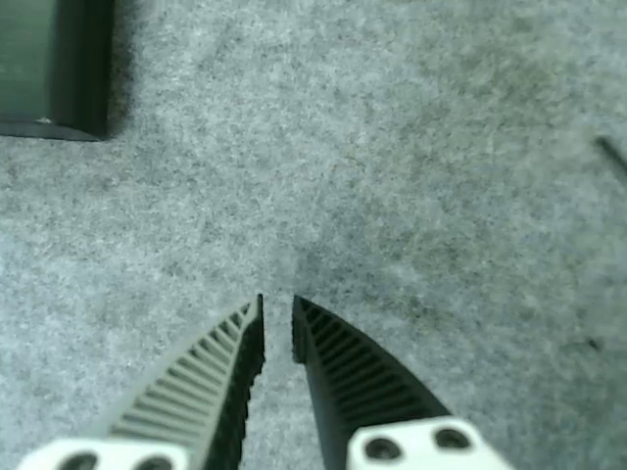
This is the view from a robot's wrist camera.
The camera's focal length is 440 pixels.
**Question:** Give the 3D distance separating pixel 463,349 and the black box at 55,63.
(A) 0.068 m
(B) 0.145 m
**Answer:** B

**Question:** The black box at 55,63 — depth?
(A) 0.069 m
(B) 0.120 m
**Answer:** B

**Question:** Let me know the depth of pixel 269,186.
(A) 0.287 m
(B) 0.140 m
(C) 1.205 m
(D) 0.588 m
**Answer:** B

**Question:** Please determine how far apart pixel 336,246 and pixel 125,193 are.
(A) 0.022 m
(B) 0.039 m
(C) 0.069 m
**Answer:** C

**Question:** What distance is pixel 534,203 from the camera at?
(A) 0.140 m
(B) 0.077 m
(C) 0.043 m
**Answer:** A

